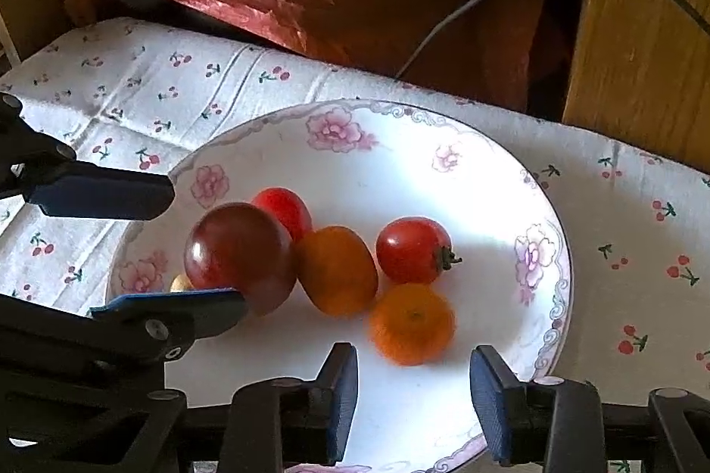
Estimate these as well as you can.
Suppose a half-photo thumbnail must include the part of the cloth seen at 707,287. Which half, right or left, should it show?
right
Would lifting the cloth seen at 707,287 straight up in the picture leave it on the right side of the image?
yes
